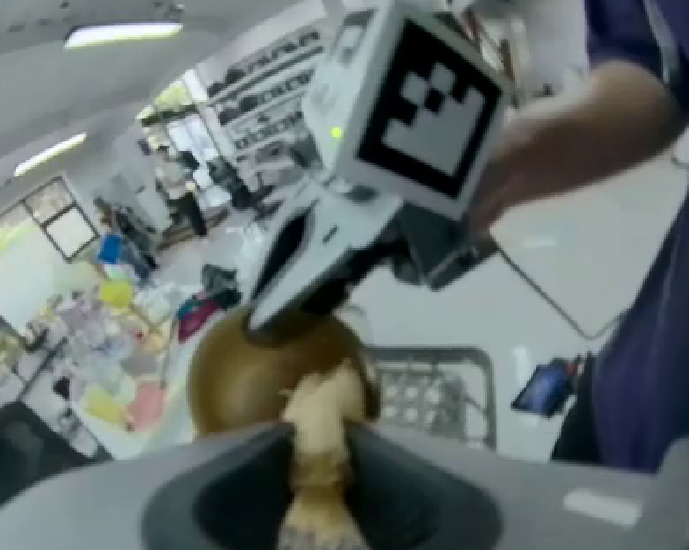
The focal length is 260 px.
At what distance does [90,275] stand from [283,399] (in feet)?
2.307

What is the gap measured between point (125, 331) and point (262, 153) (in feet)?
10.874

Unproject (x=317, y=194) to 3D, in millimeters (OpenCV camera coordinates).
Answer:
(-15, -47, 149)

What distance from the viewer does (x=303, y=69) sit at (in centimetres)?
254.9

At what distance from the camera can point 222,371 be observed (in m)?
0.147

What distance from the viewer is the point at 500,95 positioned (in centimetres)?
8.6

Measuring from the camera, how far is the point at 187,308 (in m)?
0.610

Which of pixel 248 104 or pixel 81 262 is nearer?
pixel 81 262

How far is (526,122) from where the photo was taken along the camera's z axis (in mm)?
130

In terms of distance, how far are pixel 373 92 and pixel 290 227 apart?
0.344 ft

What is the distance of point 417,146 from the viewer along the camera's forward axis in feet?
0.286

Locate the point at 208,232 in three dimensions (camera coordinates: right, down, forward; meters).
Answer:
(-2.179, -0.706, 3.906)

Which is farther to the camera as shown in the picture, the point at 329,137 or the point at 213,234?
the point at 213,234

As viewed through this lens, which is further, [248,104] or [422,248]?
[248,104]

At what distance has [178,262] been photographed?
356.2 centimetres

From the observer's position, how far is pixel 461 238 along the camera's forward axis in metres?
0.124

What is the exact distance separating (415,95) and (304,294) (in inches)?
3.87

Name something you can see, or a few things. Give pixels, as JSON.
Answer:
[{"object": "scrubber", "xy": [324, 410]}]
